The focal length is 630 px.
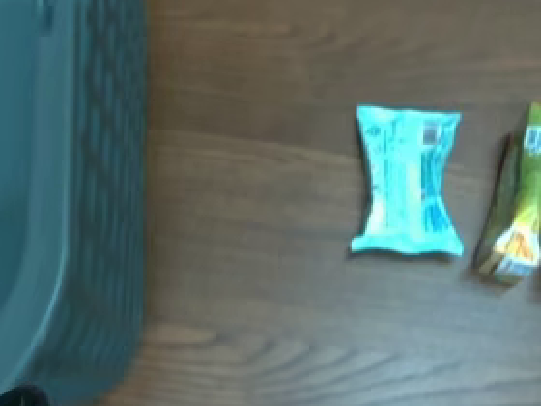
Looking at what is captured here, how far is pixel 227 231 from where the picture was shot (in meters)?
0.516

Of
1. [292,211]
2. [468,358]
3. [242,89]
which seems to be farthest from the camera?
[242,89]

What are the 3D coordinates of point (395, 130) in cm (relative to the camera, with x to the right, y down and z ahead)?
(10.4, -6.0, 51.0)

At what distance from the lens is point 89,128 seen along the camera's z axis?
0.327 meters

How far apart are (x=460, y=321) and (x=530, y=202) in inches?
4.31

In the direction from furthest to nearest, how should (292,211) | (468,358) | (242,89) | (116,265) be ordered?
1. (242,89)
2. (292,211)
3. (468,358)
4. (116,265)

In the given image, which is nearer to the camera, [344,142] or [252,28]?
[344,142]

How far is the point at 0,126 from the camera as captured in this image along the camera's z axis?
528 millimetres

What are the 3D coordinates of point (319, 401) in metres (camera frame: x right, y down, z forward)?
(0.037, 0.146, 0.462)

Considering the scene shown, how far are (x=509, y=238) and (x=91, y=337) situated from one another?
0.281 meters

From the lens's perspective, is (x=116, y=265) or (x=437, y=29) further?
(x=437, y=29)

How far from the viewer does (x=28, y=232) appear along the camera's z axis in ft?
0.741

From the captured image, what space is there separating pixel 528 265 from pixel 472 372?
94 mm

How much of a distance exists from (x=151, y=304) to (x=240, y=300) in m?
0.067

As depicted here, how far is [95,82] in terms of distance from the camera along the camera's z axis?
0.347 meters

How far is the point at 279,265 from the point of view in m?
0.502

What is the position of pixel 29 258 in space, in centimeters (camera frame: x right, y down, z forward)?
(-7.8, 1.8, 22.3)

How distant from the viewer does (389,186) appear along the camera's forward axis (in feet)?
1.601

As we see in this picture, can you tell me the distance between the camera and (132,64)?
1.470ft

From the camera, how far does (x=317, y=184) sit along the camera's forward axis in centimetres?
52.4

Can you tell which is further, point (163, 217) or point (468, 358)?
point (163, 217)

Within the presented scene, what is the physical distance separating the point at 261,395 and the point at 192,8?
0.352 m
